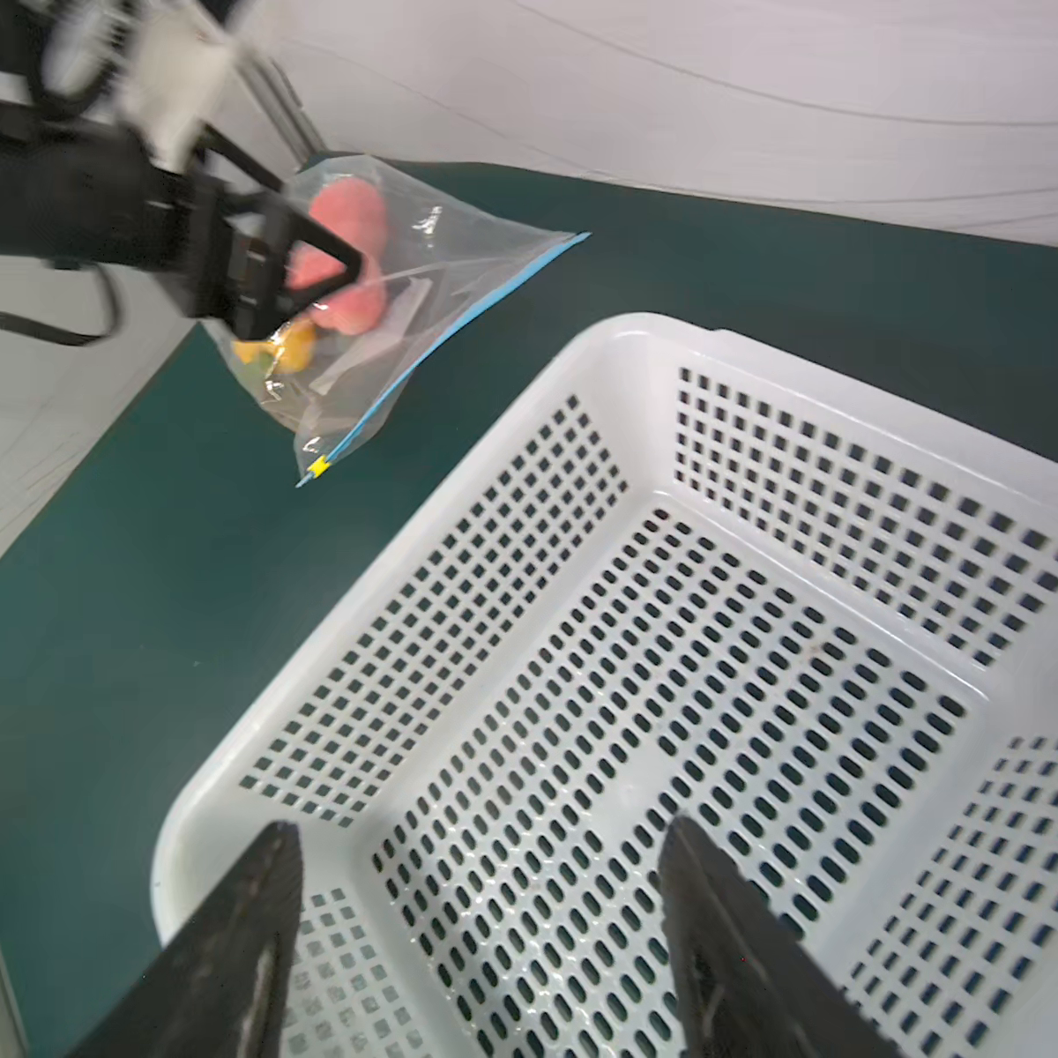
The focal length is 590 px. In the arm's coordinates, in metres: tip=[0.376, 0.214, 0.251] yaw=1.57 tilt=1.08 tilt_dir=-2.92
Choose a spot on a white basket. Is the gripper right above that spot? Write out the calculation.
White basket: at (741, 597)
Where the gripper would land: (649, 911)
Error right in the picture ≈ 0.071 m
Error up in the picture ≈ 0.136 m
Picture right, in the arm's axes = (cos(yaw), sin(yaw)) = (cos(1.57), sin(1.57)) = (0.001, 1.000)
Picture up, in the arm's axes = (-sin(yaw), cos(yaw)) = (-1.000, 0.001)
Move = error right · picture right + error up · picture up = 0.071 · (0.001, 1.000) + 0.136 · (-1.000, 0.001) = (-0.136, 0.071) m
New position = tip + move = (0.376, 0.214) + (-0.136, 0.071) = (0.240, 0.285) m
Distance to move = √((-0.136)² + 0.071²) = 0.153 m
Lined up (within 0.02 m)? 0.153 ≥ 0.02, so no
